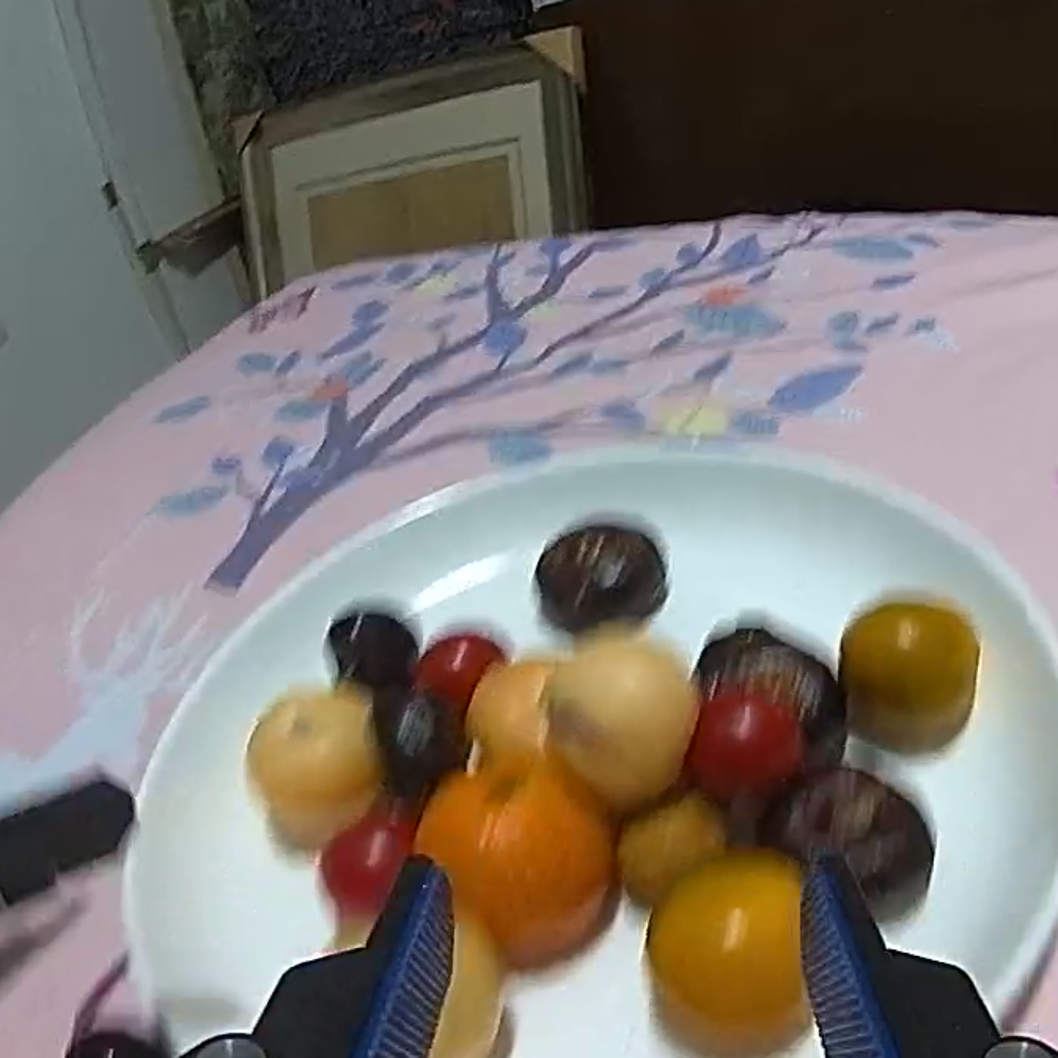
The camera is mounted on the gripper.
Query: Compared with 0.5 inches, is the red tomato at (750, 745) wider? (Y/N)
Result: Y.
Query: Must the red tomato at (750, 745) go left or right to be in the horizontal centre of the picture?
Result: Left.
